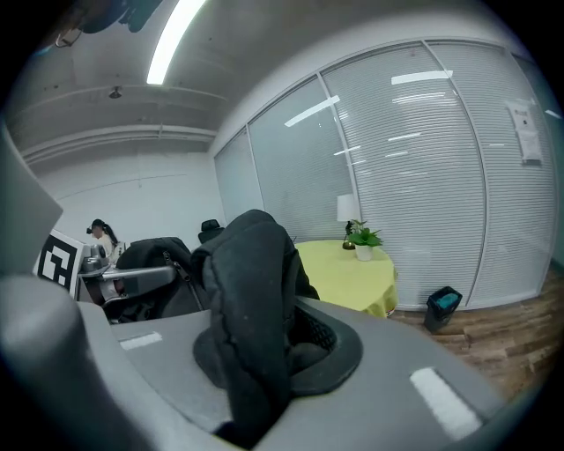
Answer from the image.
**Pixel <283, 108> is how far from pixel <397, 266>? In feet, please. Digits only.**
6.4

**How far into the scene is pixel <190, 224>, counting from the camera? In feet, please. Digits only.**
7.0

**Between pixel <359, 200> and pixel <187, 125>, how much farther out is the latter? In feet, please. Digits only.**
2.9

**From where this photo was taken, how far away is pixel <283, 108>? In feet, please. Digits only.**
4.0

